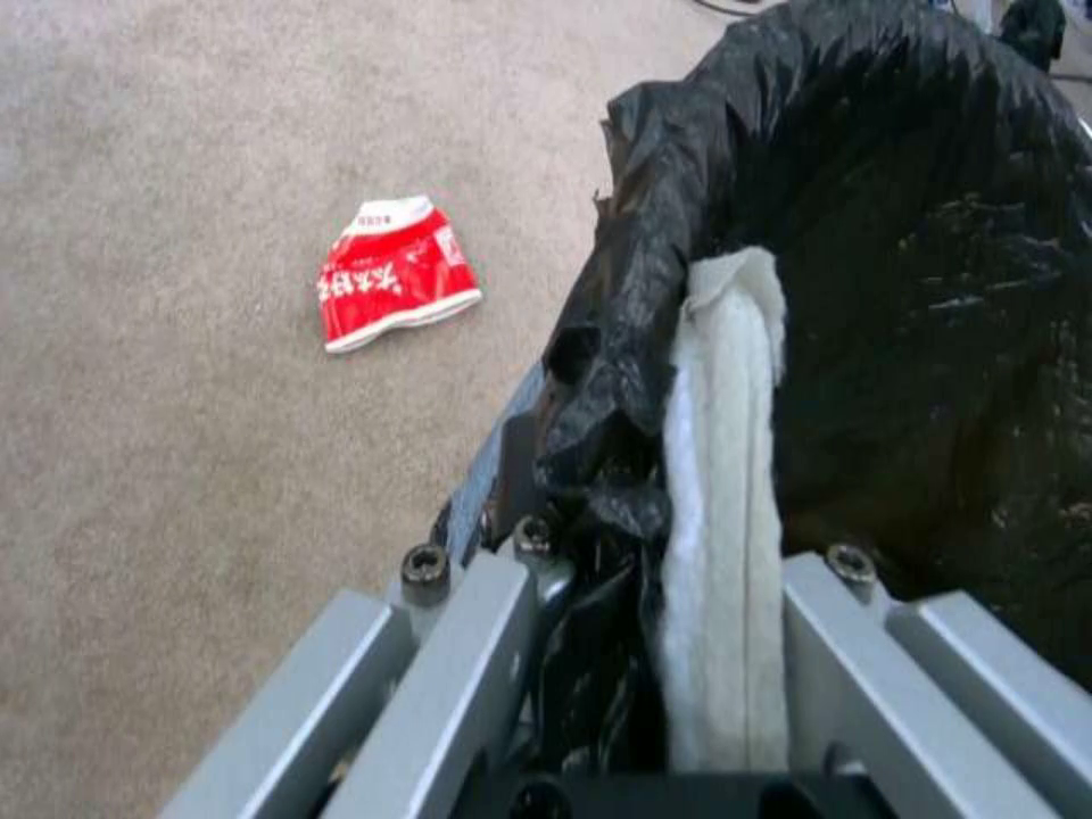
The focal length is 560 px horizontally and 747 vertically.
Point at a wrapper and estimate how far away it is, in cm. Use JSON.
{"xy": [393, 274], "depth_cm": 54.9}
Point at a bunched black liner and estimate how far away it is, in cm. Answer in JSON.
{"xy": [614, 377], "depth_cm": 9.1}
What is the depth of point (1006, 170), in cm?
15.6
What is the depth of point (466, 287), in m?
0.573
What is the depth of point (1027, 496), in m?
0.190
